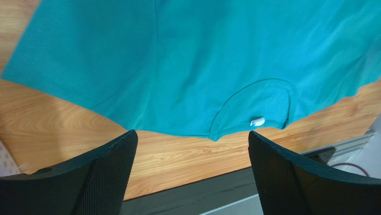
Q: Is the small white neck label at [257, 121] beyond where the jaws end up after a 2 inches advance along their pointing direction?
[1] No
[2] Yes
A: 2
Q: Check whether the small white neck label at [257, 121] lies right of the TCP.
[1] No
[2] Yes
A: 2
